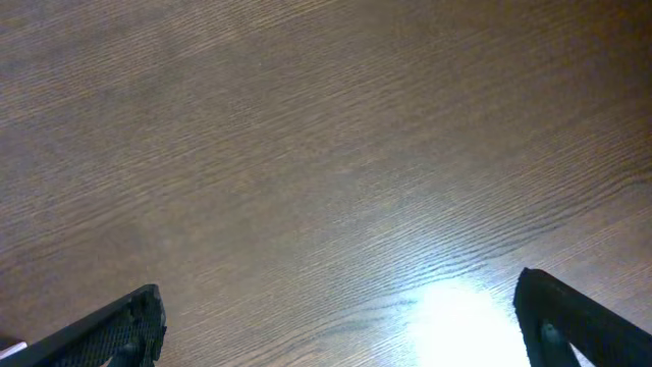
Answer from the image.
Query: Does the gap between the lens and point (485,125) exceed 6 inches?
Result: Yes.
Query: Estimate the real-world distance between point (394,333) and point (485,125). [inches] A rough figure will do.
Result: It's about 8 inches.
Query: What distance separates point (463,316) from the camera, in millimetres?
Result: I'd say 308 millimetres.
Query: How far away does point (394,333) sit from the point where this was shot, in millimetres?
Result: 298 millimetres or so.
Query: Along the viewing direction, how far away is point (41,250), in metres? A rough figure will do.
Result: 0.26 metres.
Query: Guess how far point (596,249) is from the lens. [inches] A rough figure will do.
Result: Point (596,249) sits about 13 inches away.
